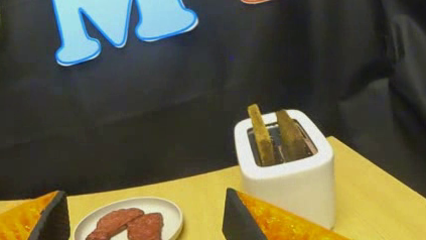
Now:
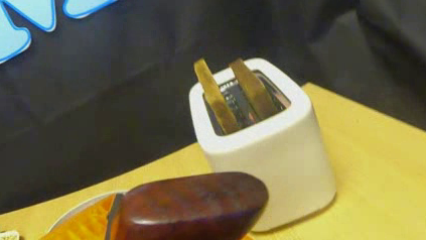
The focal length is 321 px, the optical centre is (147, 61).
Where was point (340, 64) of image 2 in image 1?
[363, 123]
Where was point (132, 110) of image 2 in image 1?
[173, 130]
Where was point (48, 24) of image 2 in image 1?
[119, 41]
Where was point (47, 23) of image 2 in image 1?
[118, 40]
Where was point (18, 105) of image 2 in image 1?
[73, 106]
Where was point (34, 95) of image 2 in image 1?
[90, 100]
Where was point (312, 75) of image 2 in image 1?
[336, 129]
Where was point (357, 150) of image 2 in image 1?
[357, 198]
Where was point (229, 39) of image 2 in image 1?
[272, 85]
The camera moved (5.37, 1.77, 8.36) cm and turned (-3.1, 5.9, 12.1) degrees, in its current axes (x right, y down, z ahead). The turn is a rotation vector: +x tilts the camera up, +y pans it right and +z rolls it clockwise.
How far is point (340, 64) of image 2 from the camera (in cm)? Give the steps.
In image 1: (363, 123)
Lens distortion: too large to triangulate
Depth: about 70.6 cm
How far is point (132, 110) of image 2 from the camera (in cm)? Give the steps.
In image 1: (173, 130)
Lens distortion: too large to triangulate
Depth: about 70.4 cm
